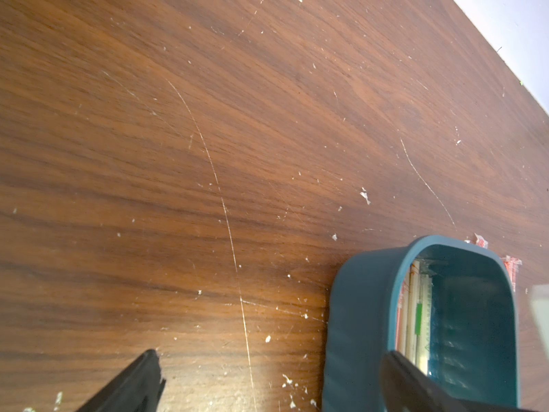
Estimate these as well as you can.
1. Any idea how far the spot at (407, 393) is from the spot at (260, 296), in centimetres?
10.1 centimetres
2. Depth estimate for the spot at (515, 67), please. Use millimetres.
467 millimetres
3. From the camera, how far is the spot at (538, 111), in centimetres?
51.5 centimetres
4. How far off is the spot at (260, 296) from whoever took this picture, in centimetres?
15.9 centimetres
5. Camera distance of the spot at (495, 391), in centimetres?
18.2 centimetres
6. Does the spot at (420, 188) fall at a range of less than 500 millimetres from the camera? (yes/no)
yes
